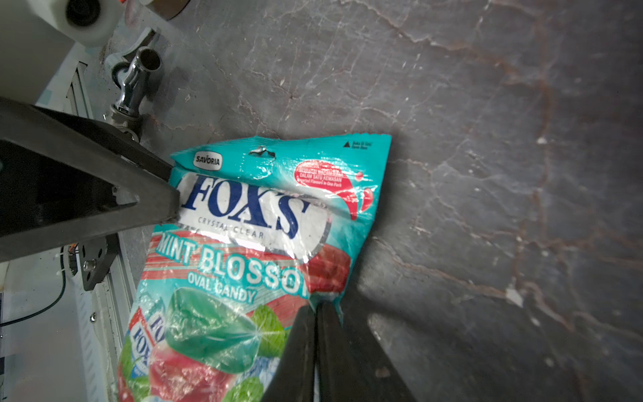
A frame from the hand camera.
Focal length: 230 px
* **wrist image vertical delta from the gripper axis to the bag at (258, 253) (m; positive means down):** -0.022
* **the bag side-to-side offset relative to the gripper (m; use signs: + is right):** -0.027
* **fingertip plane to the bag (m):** 0.016
